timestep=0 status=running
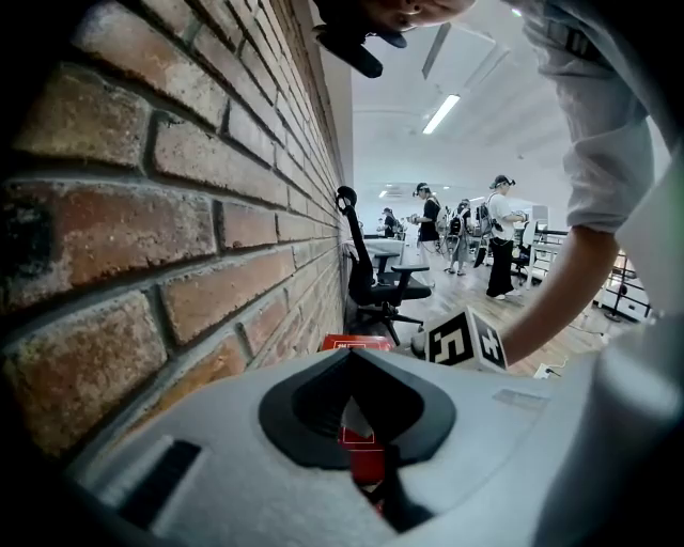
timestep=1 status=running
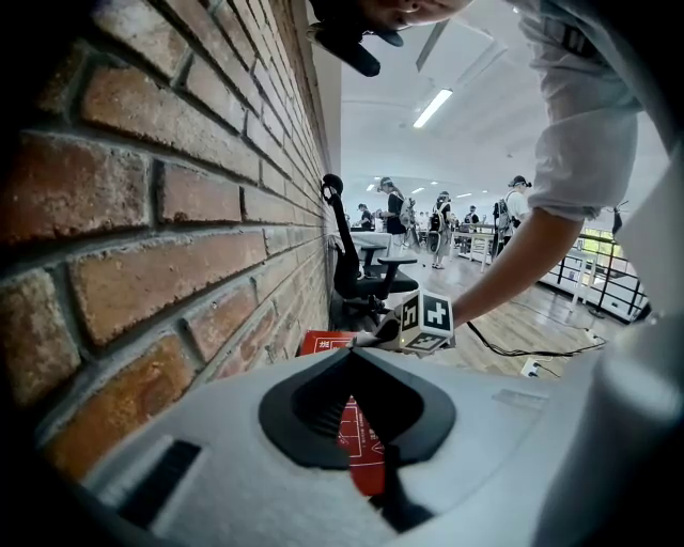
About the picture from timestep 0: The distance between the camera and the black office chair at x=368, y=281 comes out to 110.3 centimeters.
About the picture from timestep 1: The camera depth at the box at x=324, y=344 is 37.9 centimeters.
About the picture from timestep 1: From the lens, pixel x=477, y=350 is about 95.1 centimeters away.
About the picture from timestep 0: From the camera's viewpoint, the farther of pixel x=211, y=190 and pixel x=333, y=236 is pixel x=333, y=236.
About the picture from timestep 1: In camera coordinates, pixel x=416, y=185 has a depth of 394.5 centimeters.
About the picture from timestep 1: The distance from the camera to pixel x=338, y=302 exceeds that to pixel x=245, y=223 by 158.2 centimeters.
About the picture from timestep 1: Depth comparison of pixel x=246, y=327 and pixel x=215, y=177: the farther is pixel x=246, y=327.
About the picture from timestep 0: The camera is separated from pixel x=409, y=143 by 288.0 centimeters.
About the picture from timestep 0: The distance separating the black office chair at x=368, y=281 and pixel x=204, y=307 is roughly 103.5 centimeters.
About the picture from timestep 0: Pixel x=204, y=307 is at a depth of 10.2 centimeters.
